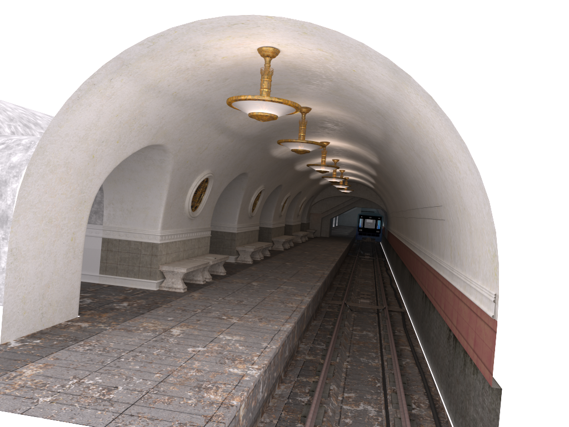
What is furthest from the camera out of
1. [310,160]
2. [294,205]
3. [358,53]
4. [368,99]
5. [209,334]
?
[294,205]

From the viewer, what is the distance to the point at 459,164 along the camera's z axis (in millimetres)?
5735

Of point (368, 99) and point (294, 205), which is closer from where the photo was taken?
point (368, 99)

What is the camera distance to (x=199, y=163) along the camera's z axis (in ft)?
35.7

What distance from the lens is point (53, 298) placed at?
22.6 ft

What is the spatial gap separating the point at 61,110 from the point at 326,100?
15.8ft

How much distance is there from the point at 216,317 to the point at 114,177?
390 cm

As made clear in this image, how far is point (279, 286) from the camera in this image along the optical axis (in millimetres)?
11993

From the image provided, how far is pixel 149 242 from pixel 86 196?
304cm

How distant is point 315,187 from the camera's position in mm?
29651

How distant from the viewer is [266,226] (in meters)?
22.1

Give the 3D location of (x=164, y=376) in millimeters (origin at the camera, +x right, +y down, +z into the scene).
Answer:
(-1295, 1764, 5330)

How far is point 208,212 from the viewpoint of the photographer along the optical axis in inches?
512

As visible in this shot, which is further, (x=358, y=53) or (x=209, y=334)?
(x=209, y=334)

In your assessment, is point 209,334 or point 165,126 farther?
point 165,126

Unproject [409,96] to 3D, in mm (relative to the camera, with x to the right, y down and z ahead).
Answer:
(1479, -1387, 5842)

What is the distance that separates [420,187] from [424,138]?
3.52m

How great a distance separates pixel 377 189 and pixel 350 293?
1171 cm

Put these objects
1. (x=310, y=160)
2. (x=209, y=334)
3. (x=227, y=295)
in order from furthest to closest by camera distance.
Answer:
(x=310, y=160) > (x=227, y=295) > (x=209, y=334)

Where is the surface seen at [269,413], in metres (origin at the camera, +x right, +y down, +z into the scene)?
(-0.22, 2.86, 7.05)

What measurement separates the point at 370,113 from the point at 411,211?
255 inches

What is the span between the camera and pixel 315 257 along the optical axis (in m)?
20.3

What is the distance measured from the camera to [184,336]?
6.97 meters
